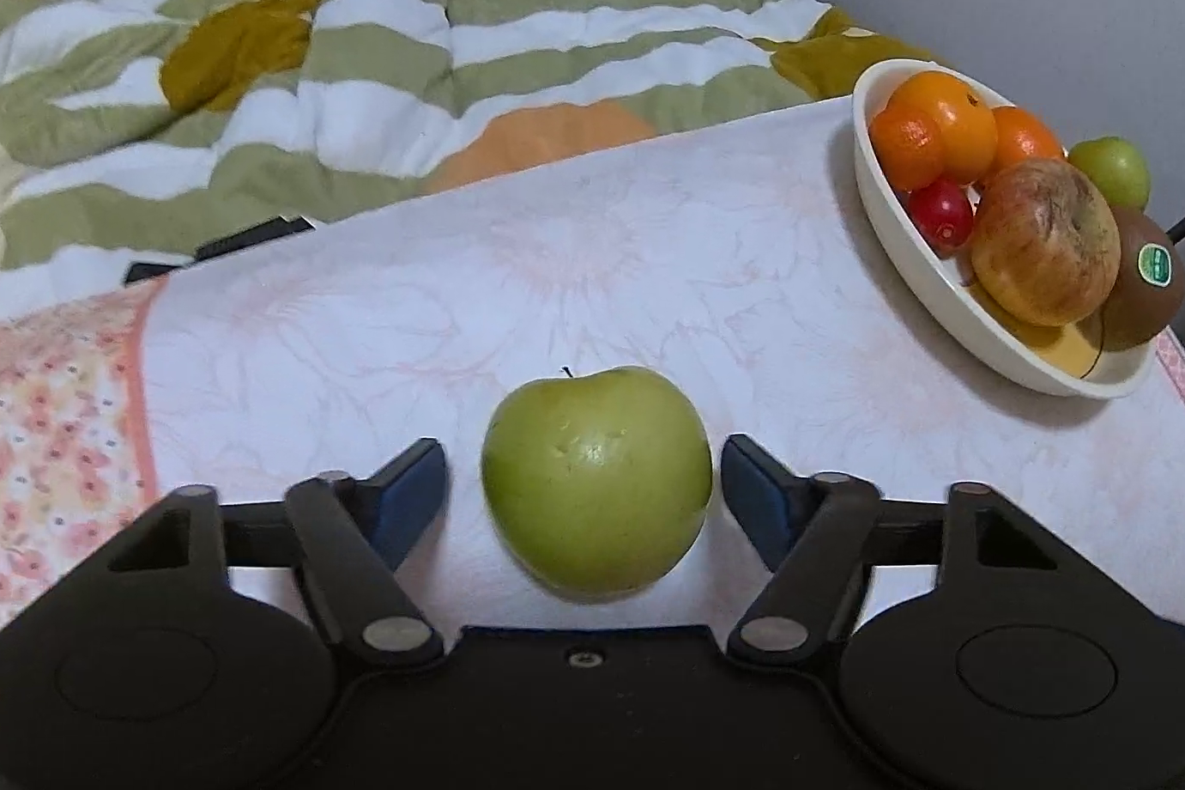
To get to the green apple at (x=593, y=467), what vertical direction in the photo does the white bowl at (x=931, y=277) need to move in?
Down.
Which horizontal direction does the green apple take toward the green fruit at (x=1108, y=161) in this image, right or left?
Right.
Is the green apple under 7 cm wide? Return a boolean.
True
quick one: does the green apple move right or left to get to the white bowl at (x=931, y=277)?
Right.
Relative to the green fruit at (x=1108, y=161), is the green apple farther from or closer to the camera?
Closer.
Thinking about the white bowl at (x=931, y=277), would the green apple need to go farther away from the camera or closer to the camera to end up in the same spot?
Farther.
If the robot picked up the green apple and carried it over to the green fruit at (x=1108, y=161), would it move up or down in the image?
Up.
